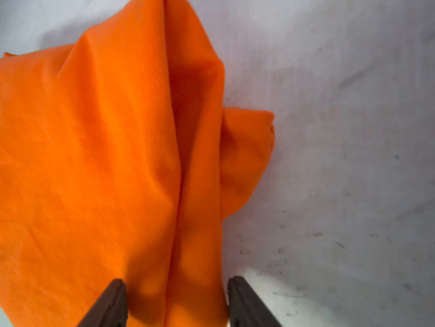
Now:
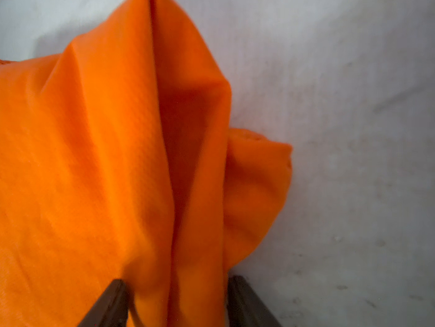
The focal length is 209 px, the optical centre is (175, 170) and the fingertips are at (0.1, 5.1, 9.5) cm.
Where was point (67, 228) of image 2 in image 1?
[76, 200]
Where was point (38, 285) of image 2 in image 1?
[53, 253]
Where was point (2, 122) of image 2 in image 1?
[18, 106]
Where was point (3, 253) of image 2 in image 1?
[17, 227]
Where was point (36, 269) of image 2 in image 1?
[48, 240]
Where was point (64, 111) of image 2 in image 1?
[77, 92]
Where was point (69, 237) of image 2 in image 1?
[78, 208]
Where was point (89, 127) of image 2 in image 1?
[103, 105]
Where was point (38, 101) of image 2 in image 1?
[55, 83]
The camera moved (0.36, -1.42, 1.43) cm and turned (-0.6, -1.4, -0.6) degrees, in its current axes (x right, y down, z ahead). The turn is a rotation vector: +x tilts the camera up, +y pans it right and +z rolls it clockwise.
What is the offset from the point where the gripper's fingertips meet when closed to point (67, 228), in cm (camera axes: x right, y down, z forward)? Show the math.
In image 1: (76, 200)
Lens distortion: small
With the camera's turn undone = (76, 200) rotated by (0.6, 1.4, 0.6) degrees = (82, 196)
Parallax in y = 196 - 228 = -32 px
Pixels from centre = 196 - 170 = 26 px
Depth = (focal length × move down - pixels from centre × move ahead) / parallax = (209 × (-1.42) - 26 × 1.43) / (-32) = (-296.78 - 37.18) / (-32) = -333.96 / (-32) = 10.4 cm
Right of the camera ≈ -5.4 cm
Down from the camera ≈ 2.7 cm
Offset = (right, down, depth) - fingertips = (-5.4, 2.7, 10.4) - (0.1, 5.1, 9.5) = (-5.5, -2.4, 0.9) cm
Between the fingers? no
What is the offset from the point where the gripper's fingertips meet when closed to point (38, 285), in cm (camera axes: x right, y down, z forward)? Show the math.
In image 1: (53, 253)
Lens distortion: small
With the camera's turn undone = (53, 253) rotated by (0.6, 1.4, 0.6) degrees = (59, 248)
Parallax in y = 248 - 285 = -37 px
Pixels from centre = 248 - 170 = 78 px
Depth = (focal length × move down - pixels from centre × move ahead) / parallax = (209 × (-1.42) - 78 × 1.43) / (-37) = (-296.78 - 111.54) / (-37) = -408.32 / (-37) = 11.0 cm
Right of the camera ≈ -7.2 cm
Down from the camera ≈ 5.6 cm
Offset = (right, down, depth) - fingertips = (-7.2, 5.6, 11.0) - (0.1, 5.1, 9.5) = (-7.3, 0.5, 1.5) cm
Between the fingers? no
